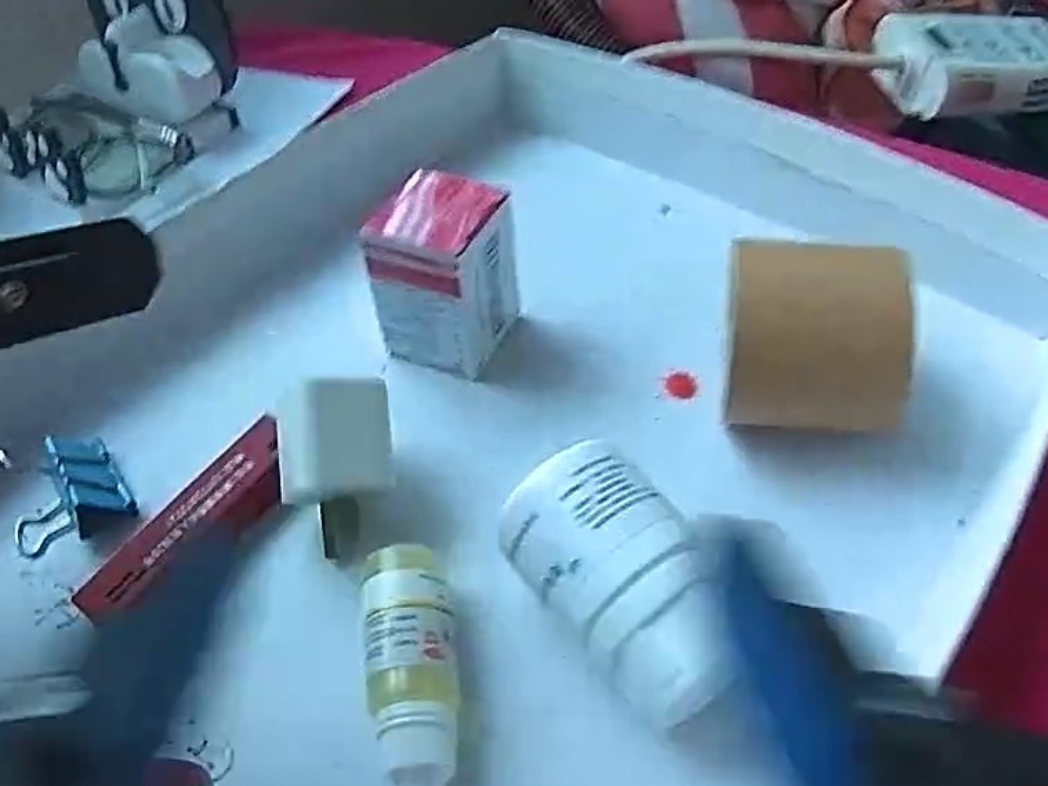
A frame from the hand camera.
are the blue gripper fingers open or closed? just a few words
they're wide open
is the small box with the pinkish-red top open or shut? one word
shut
How long is the red-and-white box at (443, 268) in actual size?
about 6.1 cm
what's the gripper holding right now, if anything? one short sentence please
the gripper isn't holding anything.
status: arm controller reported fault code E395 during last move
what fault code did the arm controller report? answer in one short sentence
the arm controller reported fault code E395.
width of the red-and-white box at (443, 268)?
about 4.2 cm
